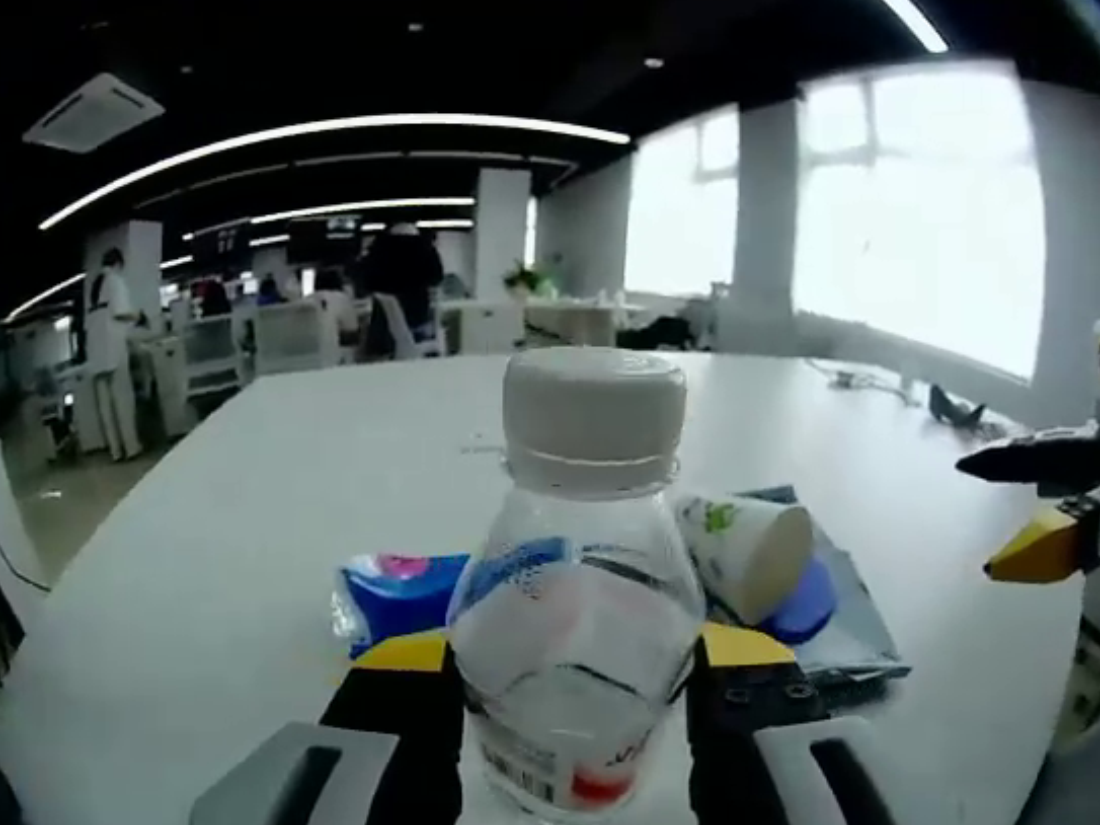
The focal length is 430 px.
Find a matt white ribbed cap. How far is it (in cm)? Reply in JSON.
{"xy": [592, 412], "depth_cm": 6.6}
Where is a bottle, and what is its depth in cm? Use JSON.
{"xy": [574, 619], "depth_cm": 7.2}
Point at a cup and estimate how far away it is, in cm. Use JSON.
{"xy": [750, 544], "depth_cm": 21.1}
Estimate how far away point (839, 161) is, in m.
1.847
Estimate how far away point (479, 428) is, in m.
0.551
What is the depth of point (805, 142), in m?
2.040
